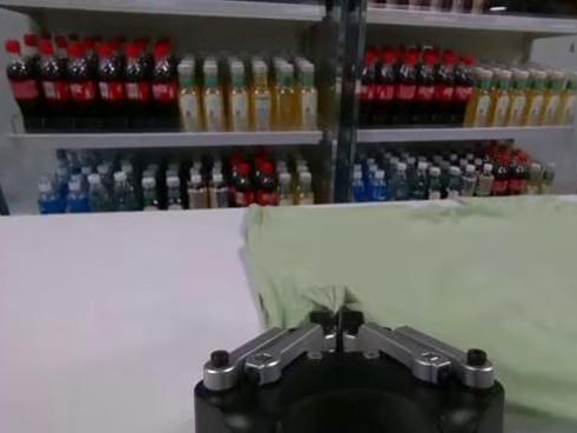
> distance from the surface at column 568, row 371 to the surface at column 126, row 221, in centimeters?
49.6 cm.
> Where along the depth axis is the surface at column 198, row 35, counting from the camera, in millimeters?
1361 mm.
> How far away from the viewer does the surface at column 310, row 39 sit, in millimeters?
1299 mm.
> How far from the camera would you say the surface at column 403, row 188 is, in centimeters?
137.1 cm.
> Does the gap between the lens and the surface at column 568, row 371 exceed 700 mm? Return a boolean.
False
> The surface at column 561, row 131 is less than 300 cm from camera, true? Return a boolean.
True
